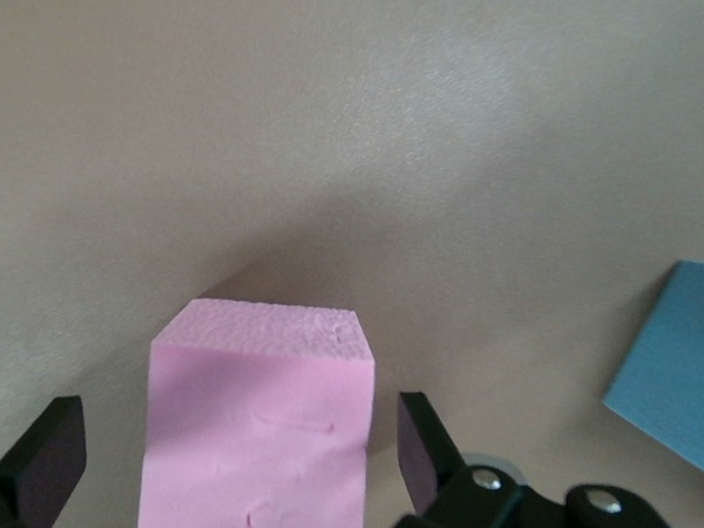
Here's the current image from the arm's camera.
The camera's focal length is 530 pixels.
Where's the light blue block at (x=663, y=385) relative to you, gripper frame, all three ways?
Move the gripper 13 cm to the right, 0 cm up and 0 cm back.
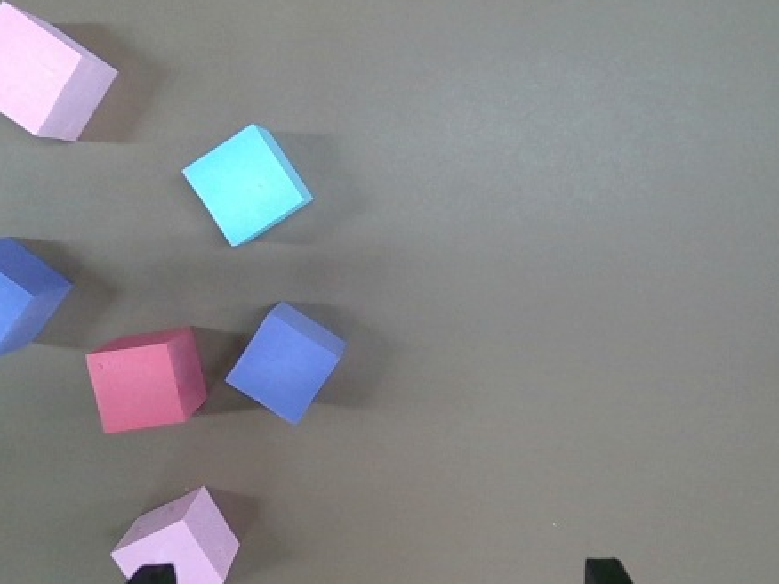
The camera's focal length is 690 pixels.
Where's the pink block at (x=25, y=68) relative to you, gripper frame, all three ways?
Move the gripper 25 cm to the left, 19 cm up and 31 cm forward.
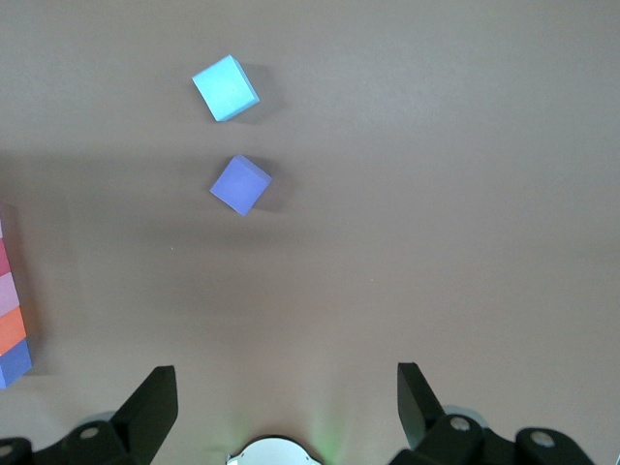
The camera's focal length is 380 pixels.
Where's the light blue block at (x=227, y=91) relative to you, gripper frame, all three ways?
Move the gripper 10 cm to the left, 21 cm up and 35 cm forward.
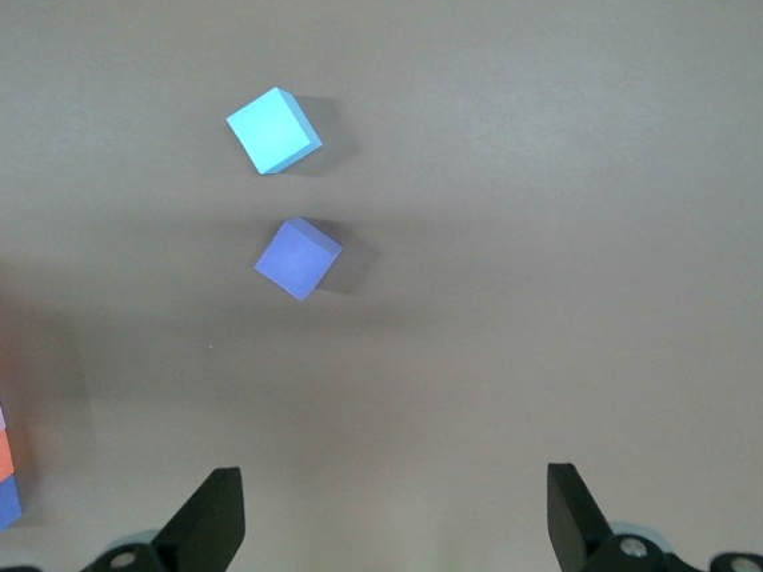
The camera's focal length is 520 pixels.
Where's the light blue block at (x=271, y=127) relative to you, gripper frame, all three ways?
Move the gripper 14 cm to the left, 17 cm up and 35 cm forward.
